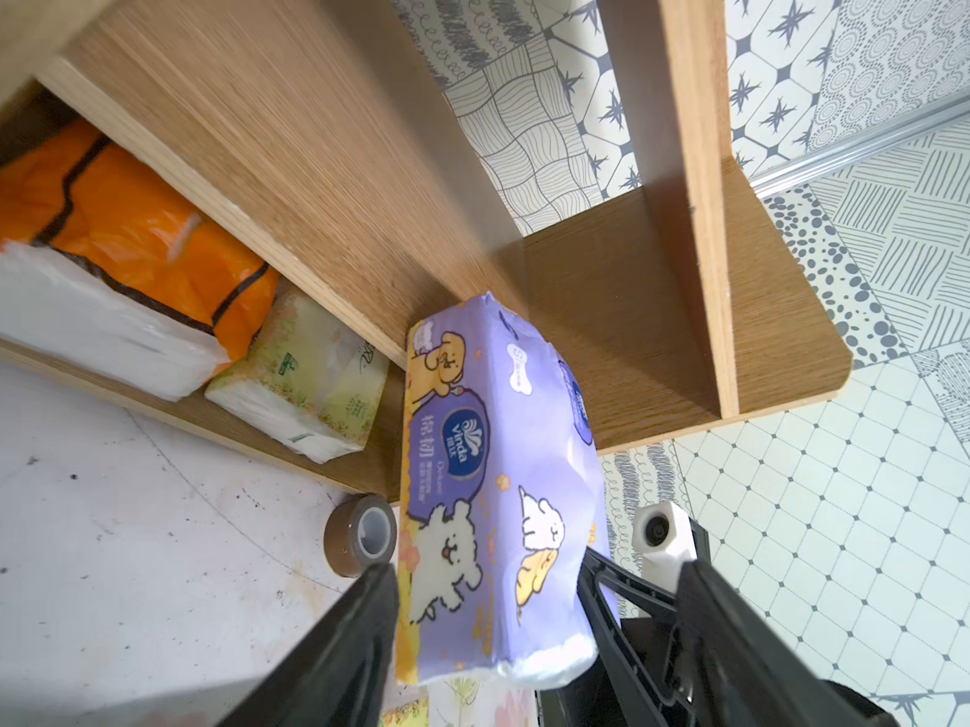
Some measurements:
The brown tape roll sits 290 mm from the gripper's fingertips.
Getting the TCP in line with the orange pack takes 188 mm left and 65 mm up.
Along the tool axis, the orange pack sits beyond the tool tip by 112 mm.
